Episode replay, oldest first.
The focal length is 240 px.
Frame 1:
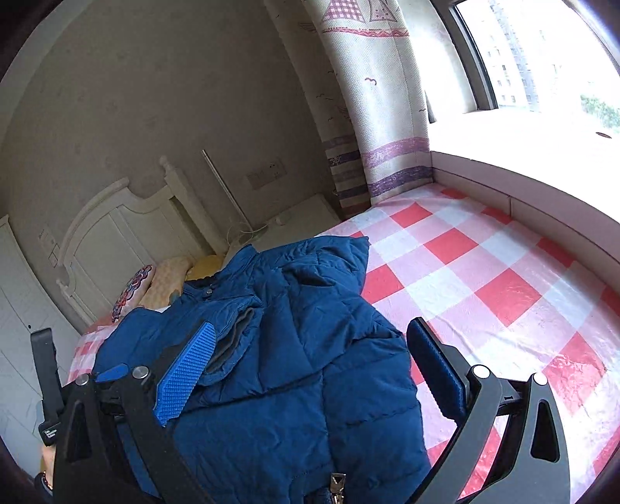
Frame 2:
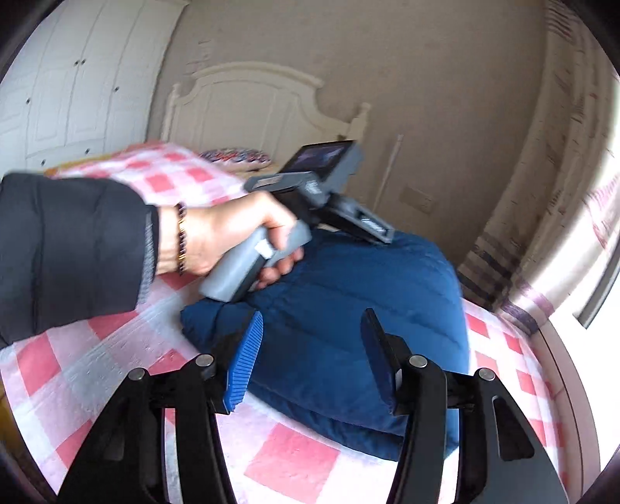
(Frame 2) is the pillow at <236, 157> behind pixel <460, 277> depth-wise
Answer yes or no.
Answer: Yes.
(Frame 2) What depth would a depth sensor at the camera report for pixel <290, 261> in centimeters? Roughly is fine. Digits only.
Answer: 23
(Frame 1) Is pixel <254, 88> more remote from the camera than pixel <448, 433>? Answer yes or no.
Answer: Yes.
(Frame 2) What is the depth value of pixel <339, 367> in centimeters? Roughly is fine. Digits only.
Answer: 14
